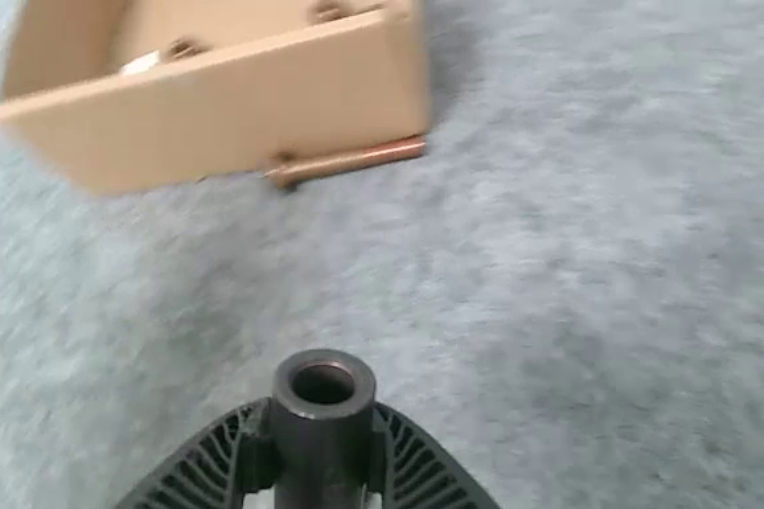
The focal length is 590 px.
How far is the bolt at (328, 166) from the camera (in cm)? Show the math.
True size: about 7.3 cm
Edge pixels: (264, 175), (421, 153)
Apparent size = sqrt((421 - 264)^2 + (175 - 153)^2) = 159 px
Depth = focal length * true size / apparent size = 590 * 7.3 / 159 = 27.1 cm
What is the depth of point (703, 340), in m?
0.209
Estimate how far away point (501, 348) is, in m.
0.228
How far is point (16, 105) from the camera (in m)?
0.264
